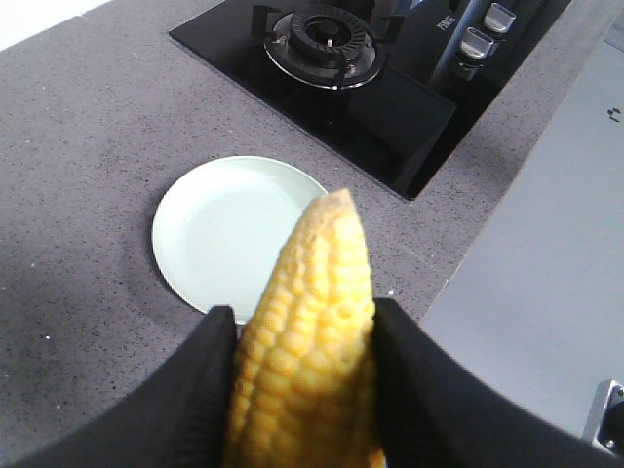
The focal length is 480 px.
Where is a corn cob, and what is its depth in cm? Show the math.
Location: (302, 411)
Edge pixels: (245, 328), (371, 328)
Apparent size = 371 - 245 = 126 px
True size: about 2.8 cm
Depth = focal length * true size / apparent size = 480 * 2.8 / 126 = 10.7 cm
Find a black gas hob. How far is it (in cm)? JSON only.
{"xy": [349, 68], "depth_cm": 68.0}
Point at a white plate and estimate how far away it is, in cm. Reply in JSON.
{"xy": [224, 221], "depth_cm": 51.5}
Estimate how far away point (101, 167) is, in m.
0.534
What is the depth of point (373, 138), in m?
0.630
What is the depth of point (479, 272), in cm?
139.5
